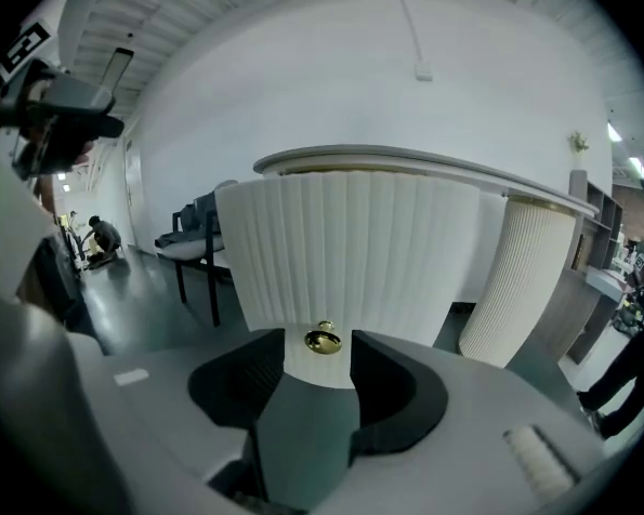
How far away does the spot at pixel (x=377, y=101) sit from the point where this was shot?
The spot at pixel (x=377, y=101) is at a depth of 22.2 inches.

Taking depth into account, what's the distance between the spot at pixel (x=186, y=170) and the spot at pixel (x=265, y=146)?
A straight line from the spot at pixel (x=186, y=170) to the spot at pixel (x=265, y=146) would be 34.7 inches long.

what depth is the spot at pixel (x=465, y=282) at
The distance from the camera to the spot at pixel (x=465, y=282) comes out to 29.5 inches.

